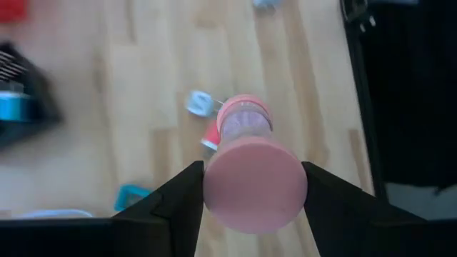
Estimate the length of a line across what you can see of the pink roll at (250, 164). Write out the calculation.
Physical span ~ 3.8 cm
Edge pixels: (213, 156), (306, 177)
Span in the image = sqrt((306 - 213)**2 + (177 - 156)**2) = 95 px
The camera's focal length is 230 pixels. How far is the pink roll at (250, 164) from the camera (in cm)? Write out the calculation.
Distance from the camera = focal length * physical span / span in the image = 230 * 3.8 / 95 = 9.2 cm
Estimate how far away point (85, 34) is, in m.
0.362
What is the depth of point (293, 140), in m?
0.377
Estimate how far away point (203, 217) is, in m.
0.344
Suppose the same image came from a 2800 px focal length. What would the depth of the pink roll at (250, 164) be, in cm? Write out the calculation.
Distance from the camera = focal length * physical span / span in the image = 2800 * 3.8 / 95 = 112.0 cm
